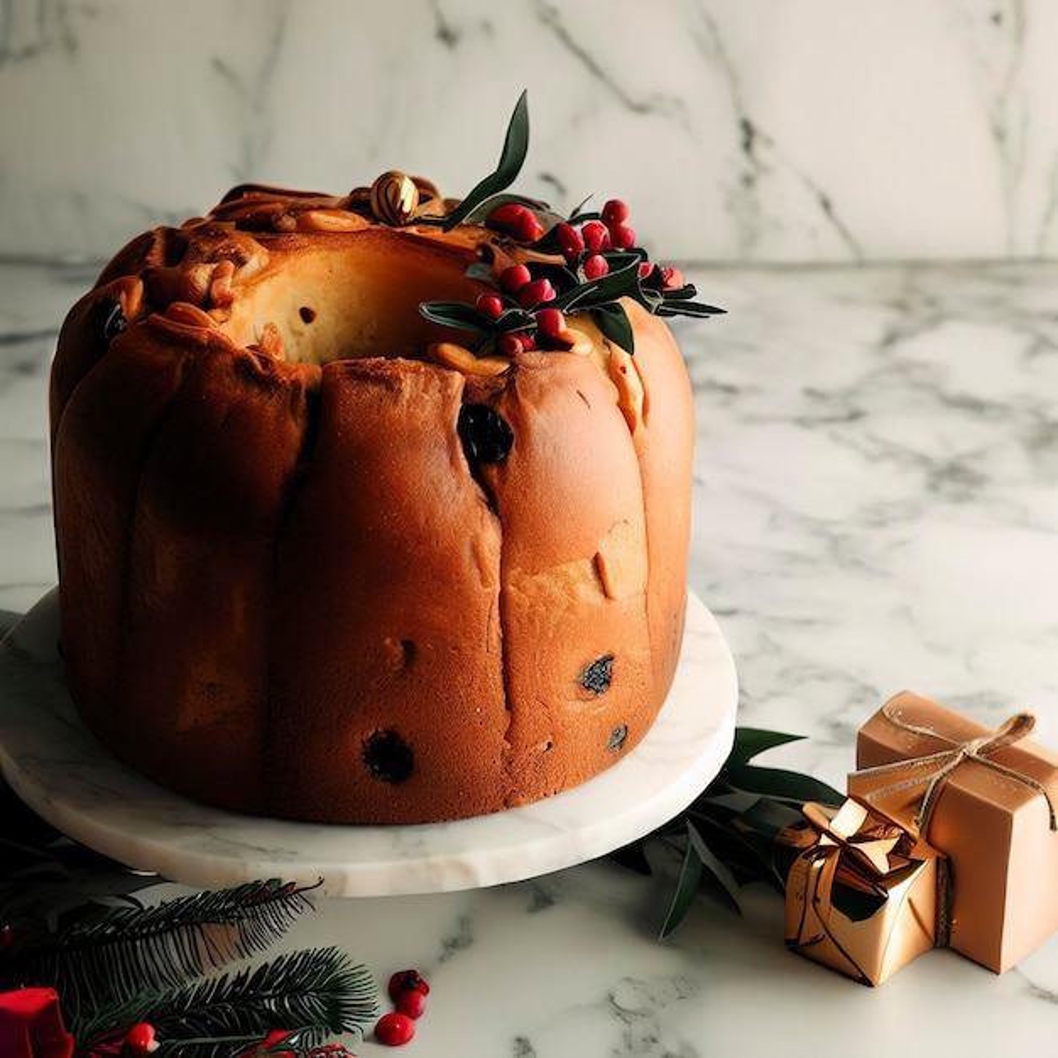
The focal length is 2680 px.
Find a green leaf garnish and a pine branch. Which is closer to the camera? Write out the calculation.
Green leaf garnish: at (741, 827), depth ~ 87.7 cm
Pine branch: at (149, 943), depth ~ 76.7 cm
Comparison: 76.7 < 87.7
Closer to the camera: pine branch
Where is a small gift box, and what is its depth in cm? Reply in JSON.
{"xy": [864, 894], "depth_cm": 81.7}
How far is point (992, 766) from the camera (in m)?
0.832
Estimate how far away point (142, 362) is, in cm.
79.2
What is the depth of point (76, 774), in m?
0.814
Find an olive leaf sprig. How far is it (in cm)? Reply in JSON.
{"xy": [555, 266], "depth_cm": 84.7}
